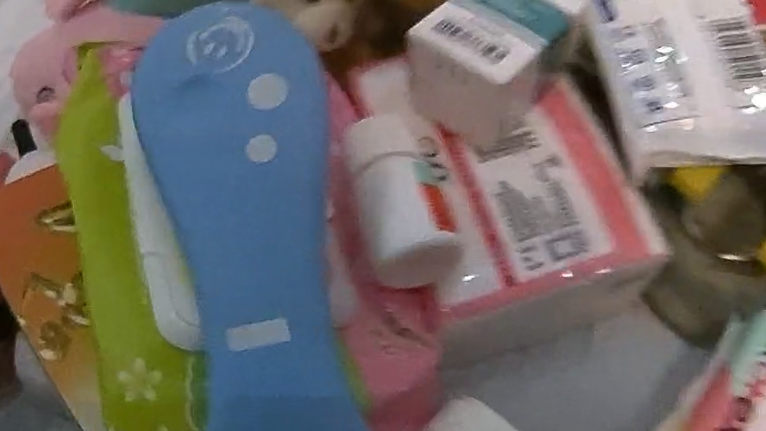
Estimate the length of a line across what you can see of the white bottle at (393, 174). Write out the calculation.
Physical size ~ 5.6 cm
Edge pixels: (378, 114), (423, 286)
Size in the image = sqrt((423 - 378)**2 + (286 - 114)**2) = 178 px
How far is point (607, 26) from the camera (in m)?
0.148
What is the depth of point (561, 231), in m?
0.160
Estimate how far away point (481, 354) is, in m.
0.187
